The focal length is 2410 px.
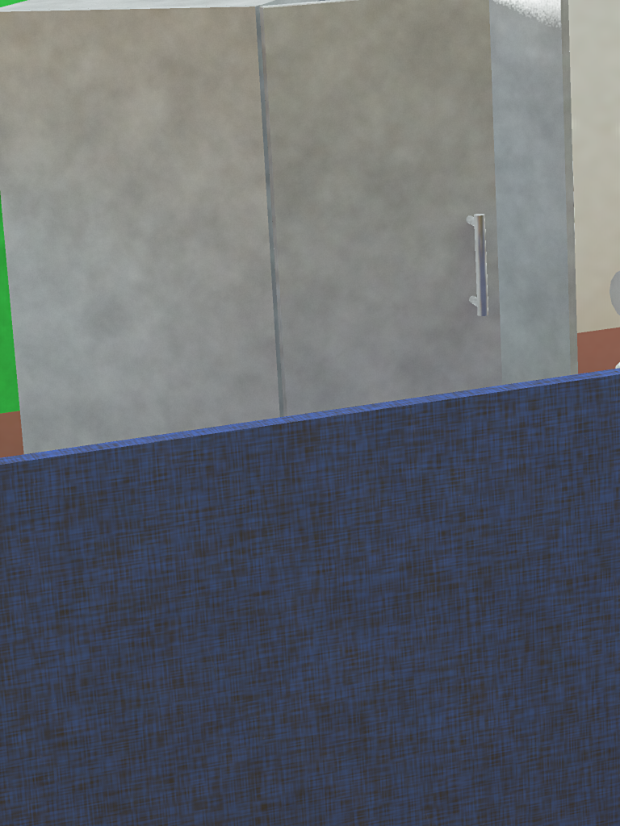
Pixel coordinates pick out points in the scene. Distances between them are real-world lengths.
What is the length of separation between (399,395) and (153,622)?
0.510 metres

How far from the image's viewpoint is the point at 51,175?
8.071ft

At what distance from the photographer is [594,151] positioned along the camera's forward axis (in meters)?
6.706

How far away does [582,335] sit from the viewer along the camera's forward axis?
128.26 inches

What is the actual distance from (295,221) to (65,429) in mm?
348

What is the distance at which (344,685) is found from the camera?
2134 mm

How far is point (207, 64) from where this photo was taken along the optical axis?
237.2cm

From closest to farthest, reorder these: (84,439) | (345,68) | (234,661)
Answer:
(234,661)
(345,68)
(84,439)

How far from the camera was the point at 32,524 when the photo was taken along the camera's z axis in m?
2.003

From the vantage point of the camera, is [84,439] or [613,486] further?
[84,439]

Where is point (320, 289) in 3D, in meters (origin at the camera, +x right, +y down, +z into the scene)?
(0.010, -0.124, 2.421)

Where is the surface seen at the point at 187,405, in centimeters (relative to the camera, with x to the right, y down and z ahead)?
(-12.6, -0.8, 248.1)

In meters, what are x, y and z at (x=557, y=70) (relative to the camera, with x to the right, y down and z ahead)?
(0.272, -0.377, 2.653)

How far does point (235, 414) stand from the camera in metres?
2.466

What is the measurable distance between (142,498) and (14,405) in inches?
93.60

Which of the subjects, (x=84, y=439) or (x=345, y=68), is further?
(x=84, y=439)

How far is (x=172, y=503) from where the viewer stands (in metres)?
2.039

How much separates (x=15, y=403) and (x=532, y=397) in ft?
7.742

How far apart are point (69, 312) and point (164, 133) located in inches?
8.75

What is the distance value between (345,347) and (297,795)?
0.508 meters

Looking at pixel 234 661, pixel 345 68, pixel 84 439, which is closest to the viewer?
pixel 234 661

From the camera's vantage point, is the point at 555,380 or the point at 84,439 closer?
the point at 555,380

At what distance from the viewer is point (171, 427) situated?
98.16 inches
